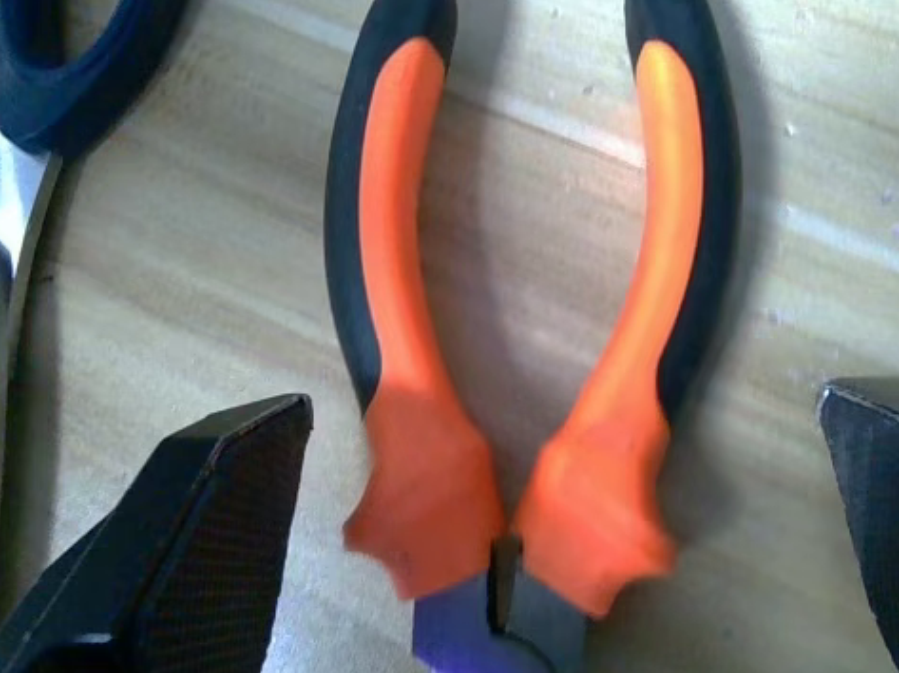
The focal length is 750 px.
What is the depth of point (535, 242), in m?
0.12
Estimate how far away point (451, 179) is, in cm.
12.0
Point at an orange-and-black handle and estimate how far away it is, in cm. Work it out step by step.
Location: (590, 525)
Endpoints: (580, 610), (707, 1)
Size in pixels = sqrt((707 - 580)^2 + (610 - 1)^2) = 622 px
Physical size ≈ 8.4 cm
Distance = focal length * physical size / size in pixels = 750 * 8.4 / 622 = 10.1 cm
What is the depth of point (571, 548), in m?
0.10
